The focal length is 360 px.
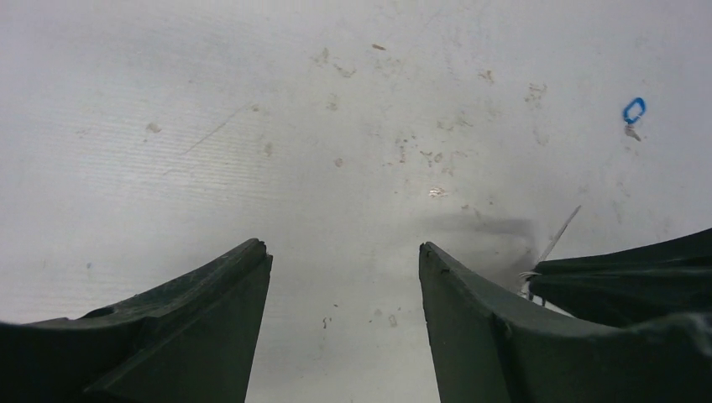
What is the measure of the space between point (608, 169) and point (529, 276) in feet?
1.00

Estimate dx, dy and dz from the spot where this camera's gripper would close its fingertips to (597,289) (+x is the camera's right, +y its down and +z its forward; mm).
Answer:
(131, 26, 37)

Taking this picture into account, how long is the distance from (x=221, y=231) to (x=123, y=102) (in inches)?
4.22

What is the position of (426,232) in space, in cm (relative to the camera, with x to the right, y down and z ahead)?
(6.6, 2.5, 33.2)

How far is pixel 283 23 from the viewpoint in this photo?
0.28 metres

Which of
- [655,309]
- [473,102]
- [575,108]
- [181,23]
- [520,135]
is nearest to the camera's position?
[655,309]

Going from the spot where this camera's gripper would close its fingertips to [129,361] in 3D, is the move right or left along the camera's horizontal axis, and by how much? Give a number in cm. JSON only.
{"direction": "left", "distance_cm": 3.2}

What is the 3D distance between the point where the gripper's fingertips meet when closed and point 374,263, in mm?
166

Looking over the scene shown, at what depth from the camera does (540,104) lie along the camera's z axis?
0.40 m

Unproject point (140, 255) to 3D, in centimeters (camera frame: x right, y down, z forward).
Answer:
(-14.3, 3.3, 24.2)

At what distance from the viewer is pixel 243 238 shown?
10.57 inches

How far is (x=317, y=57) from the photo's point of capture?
0.965 ft

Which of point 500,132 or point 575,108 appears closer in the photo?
point 500,132

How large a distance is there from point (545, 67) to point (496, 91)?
0.270 feet

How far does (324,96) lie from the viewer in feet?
0.97

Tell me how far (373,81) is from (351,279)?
17.0cm

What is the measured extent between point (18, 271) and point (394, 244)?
10.19 inches

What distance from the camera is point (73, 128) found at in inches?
8.98

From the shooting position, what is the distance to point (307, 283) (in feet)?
0.94

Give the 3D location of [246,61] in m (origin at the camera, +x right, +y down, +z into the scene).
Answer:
(-0.081, -0.108, 0.272)

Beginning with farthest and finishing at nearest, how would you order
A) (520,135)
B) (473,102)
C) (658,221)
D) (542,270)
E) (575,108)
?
(658,221)
(575,108)
(520,135)
(473,102)
(542,270)

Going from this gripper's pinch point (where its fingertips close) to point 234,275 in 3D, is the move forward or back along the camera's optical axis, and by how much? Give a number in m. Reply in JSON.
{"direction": "back", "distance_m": 0.042}

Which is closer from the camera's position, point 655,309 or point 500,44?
point 655,309

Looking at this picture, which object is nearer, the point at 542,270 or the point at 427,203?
the point at 542,270

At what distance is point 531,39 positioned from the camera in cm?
39.3

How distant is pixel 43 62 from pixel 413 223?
11.30 inches

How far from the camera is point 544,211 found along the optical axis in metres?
0.39
